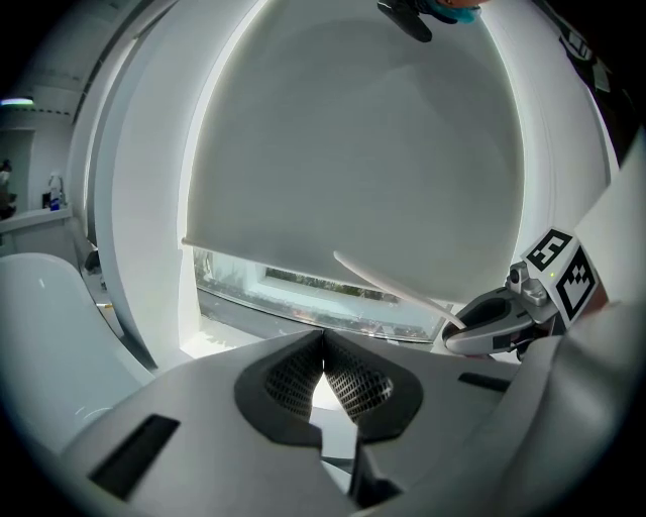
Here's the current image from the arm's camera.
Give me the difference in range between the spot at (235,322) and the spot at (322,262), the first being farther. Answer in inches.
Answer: 7.8 inches.
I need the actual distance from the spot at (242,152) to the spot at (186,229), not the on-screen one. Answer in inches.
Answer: 8.8 inches.
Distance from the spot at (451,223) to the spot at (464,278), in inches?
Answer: 4.4 inches.
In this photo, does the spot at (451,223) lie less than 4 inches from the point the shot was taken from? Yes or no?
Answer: No.
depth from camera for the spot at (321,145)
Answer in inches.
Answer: 8.6 inches.
